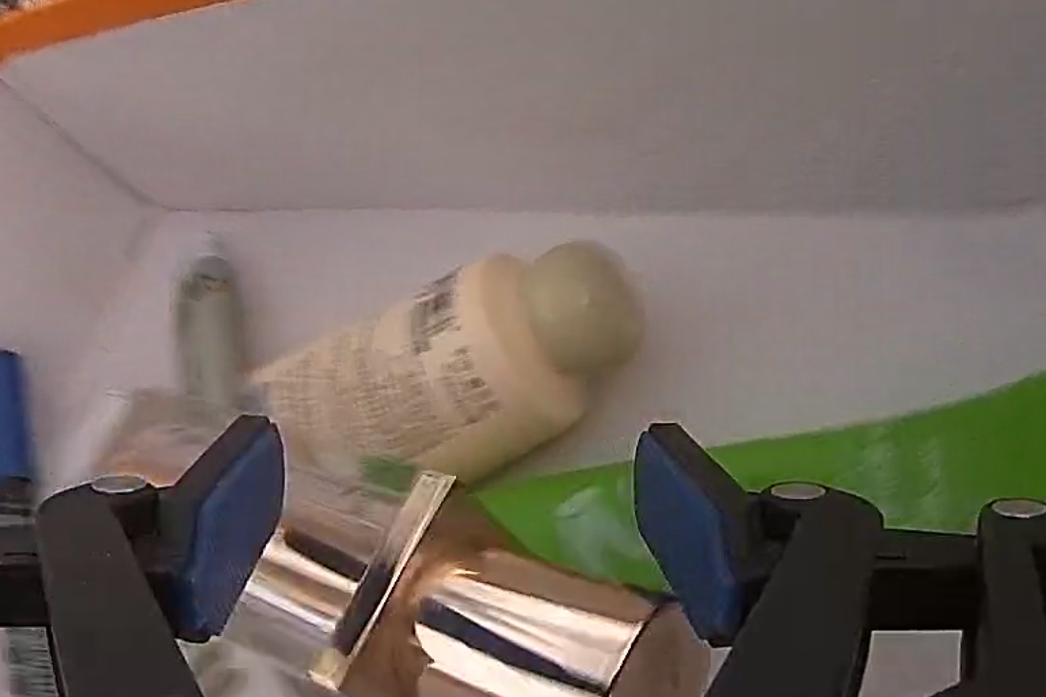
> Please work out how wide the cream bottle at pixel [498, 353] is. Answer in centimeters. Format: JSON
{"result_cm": 3.9}
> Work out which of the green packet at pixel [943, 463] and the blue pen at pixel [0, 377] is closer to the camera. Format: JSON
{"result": "green packet"}
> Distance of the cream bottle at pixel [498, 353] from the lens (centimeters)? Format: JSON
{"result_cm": 19.1}
